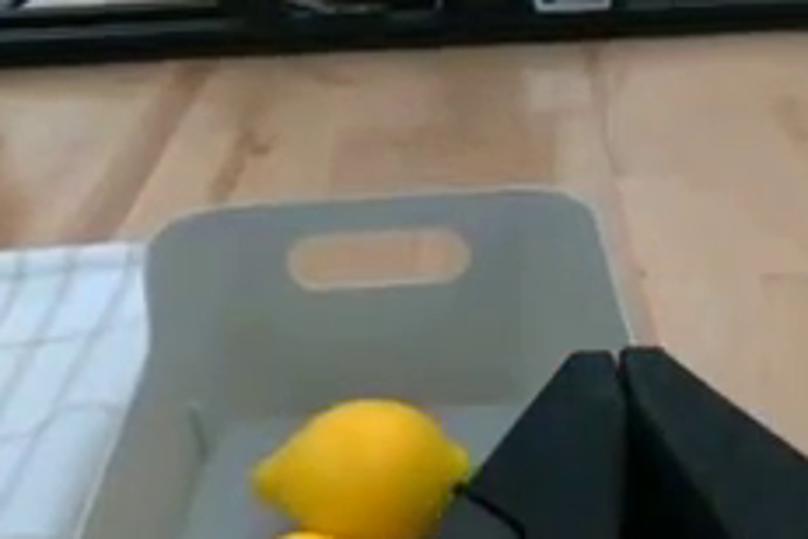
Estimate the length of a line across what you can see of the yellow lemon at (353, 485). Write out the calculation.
Physical span ≈ 4.0 cm
Edge pixels: (321, 531), (411, 407)
Span in the image = √((411 − 321)² + (531 − 407)²) = 153 px
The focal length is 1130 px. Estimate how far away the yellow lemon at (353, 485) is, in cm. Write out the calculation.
Depth = focal length × physical span / span in the image = 1130 × 4.0 / 153 = 29.5 cm
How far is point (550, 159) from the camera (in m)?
0.554
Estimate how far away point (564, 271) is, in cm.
33.8
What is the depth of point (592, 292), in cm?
32.2
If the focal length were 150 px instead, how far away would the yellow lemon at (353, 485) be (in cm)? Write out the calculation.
Depth = focal length × physical span / span in the image = 150 × 4.0 / 153 = 3.9 cm
